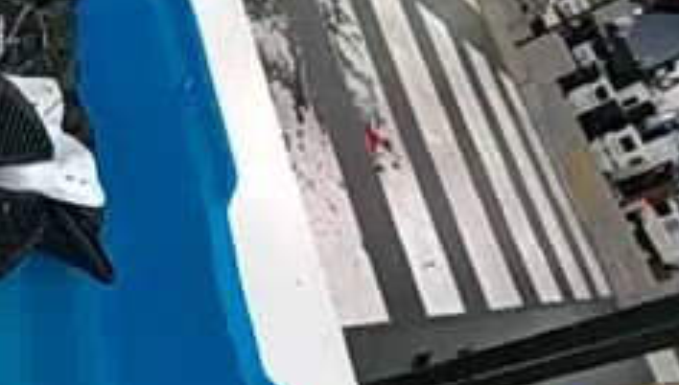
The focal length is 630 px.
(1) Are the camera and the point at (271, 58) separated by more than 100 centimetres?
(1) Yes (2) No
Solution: 1
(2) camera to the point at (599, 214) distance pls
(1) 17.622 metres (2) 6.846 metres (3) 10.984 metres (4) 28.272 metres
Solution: 2
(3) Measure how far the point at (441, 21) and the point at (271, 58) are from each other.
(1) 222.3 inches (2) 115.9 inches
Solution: 2
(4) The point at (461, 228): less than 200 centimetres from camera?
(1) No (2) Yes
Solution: 1
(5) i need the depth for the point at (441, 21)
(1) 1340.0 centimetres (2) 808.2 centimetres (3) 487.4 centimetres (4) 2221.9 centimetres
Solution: 3
